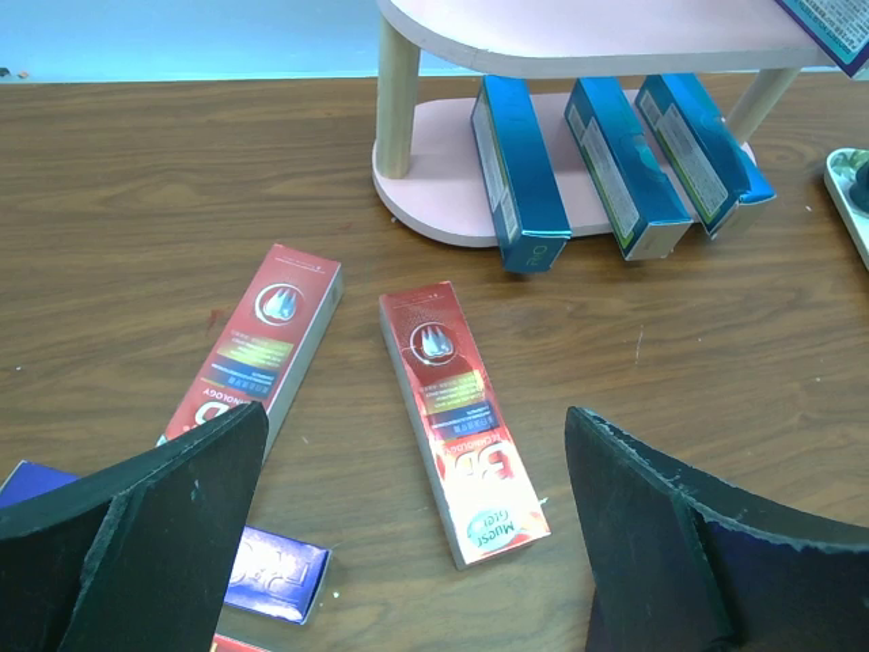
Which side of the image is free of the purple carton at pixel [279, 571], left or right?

Right.

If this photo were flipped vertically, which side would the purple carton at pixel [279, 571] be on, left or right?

Left.

